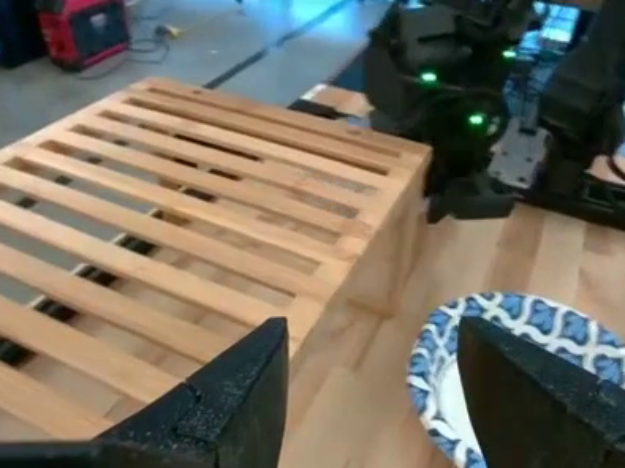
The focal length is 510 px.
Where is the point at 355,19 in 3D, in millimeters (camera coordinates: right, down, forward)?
(315, -1560, 3770)

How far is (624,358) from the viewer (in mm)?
387

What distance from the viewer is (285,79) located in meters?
2.87

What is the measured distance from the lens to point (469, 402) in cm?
9.7

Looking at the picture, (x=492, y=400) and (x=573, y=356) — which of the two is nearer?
(x=492, y=400)

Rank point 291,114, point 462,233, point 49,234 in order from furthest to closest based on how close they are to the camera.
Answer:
point 462,233, point 291,114, point 49,234

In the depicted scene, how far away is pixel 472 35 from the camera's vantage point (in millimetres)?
379

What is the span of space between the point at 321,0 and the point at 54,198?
425.7 centimetres

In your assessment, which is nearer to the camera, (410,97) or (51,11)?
(410,97)

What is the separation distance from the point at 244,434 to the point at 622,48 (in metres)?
0.57

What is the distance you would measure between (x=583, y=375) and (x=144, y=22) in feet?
13.13

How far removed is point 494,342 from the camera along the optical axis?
0.291ft

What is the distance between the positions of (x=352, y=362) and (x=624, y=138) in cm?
39.7

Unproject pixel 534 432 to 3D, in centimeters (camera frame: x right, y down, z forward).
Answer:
(3.2, 2.9, 7.3)

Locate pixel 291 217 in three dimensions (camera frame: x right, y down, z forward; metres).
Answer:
(-0.012, -0.009, 0.298)

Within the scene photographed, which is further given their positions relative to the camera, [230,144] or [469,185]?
[469,185]

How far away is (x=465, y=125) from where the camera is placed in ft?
1.44

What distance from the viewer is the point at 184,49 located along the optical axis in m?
3.21

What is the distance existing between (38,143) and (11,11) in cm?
329.5

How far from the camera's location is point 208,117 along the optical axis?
0.39 meters

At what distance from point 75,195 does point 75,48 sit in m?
3.06

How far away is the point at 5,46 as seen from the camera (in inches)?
119.67

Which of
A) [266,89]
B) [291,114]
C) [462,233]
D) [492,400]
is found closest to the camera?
[492,400]
